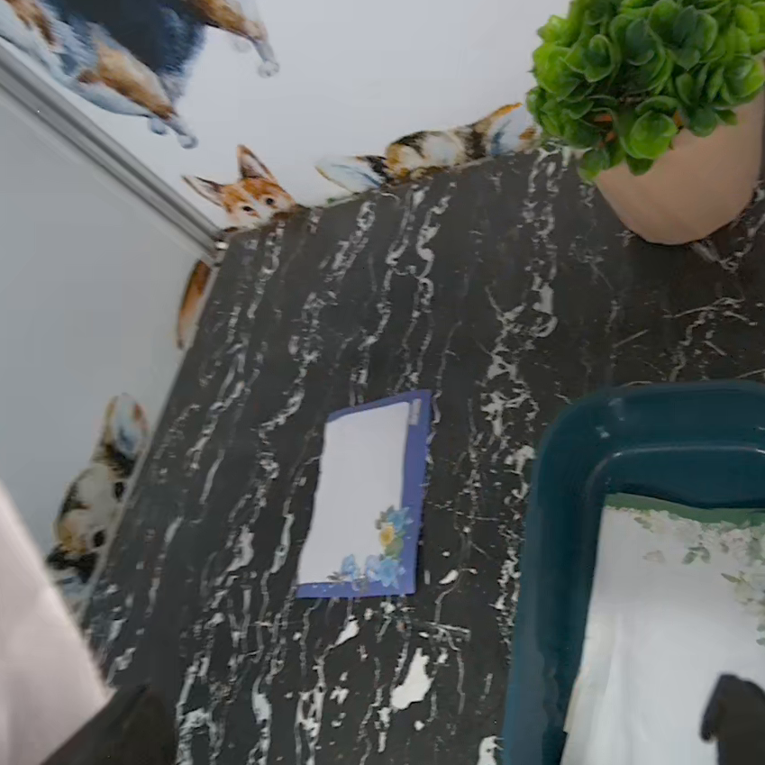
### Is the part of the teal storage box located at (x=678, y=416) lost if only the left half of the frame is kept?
yes

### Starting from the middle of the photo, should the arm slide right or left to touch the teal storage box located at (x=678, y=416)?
right

